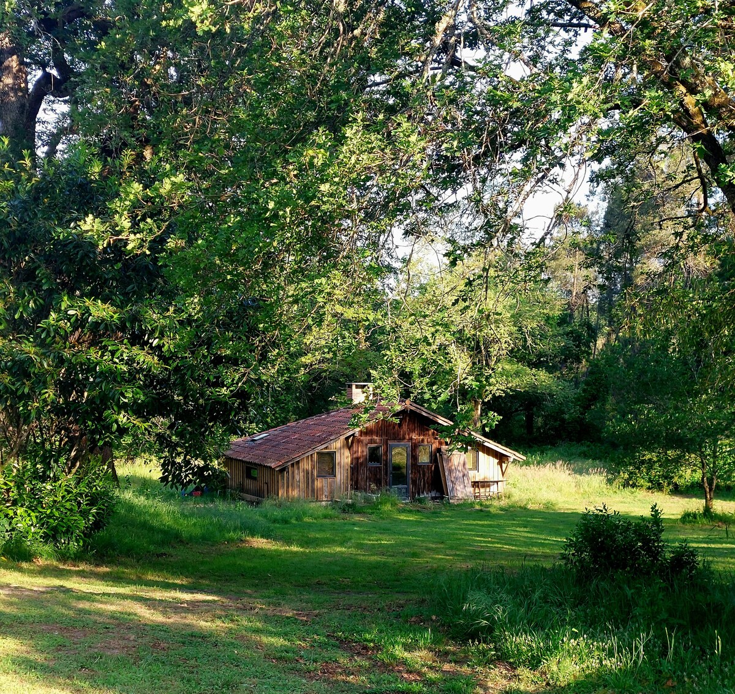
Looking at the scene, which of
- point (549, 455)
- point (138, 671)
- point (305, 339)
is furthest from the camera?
point (549, 455)

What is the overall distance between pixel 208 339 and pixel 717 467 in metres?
16.8

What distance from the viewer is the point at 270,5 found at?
998 centimetres

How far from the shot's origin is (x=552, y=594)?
29.7 ft

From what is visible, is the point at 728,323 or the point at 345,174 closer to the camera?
the point at 345,174

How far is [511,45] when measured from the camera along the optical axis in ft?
27.1

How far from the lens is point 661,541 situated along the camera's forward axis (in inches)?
406

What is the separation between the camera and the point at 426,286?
1035 centimetres

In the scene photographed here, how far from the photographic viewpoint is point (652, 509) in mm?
10609

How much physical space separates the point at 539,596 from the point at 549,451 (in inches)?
1406

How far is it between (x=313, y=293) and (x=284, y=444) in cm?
2227

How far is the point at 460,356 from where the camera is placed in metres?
9.62

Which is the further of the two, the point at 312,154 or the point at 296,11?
the point at 296,11

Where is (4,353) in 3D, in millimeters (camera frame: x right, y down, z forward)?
(-5021, 93, 10250)

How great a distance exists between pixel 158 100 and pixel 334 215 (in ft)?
20.1

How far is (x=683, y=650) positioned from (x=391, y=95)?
7.24m

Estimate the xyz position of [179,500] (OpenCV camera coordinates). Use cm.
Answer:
(-646, 525, 2542)

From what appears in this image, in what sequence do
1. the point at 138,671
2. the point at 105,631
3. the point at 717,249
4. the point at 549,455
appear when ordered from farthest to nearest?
the point at 549,455, the point at 717,249, the point at 105,631, the point at 138,671

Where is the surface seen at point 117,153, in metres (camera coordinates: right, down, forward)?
(-4.57, -3.55, 13.57)

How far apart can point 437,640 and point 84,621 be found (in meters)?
4.16

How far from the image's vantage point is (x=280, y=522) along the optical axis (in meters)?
22.8

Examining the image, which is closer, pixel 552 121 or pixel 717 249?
pixel 552 121

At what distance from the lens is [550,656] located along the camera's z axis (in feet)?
23.4
